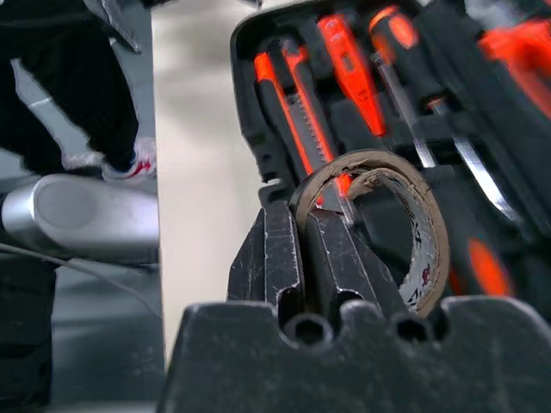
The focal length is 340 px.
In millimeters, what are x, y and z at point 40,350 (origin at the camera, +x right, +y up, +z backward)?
(-220, -139, -319)

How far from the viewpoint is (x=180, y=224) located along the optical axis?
0.209 metres

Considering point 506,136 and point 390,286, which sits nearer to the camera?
point 390,286

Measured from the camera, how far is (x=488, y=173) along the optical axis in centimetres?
18.6

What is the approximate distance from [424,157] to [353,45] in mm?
90

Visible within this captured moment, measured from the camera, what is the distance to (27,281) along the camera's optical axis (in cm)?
32.8

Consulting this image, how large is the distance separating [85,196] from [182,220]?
219mm

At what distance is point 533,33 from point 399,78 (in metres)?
0.083

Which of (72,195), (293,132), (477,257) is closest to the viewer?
(477,257)

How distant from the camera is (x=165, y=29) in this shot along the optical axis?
0.922 feet

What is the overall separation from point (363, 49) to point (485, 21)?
82mm

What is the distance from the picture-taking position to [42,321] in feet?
1.074

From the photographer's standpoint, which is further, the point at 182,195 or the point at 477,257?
the point at 182,195

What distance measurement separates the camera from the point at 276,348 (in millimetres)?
53

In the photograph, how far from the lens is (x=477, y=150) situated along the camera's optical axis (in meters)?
0.192

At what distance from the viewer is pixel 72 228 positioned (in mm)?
351

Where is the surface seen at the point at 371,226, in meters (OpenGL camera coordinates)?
(0.051, -0.011, -0.174)

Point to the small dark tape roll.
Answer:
[413, 232]
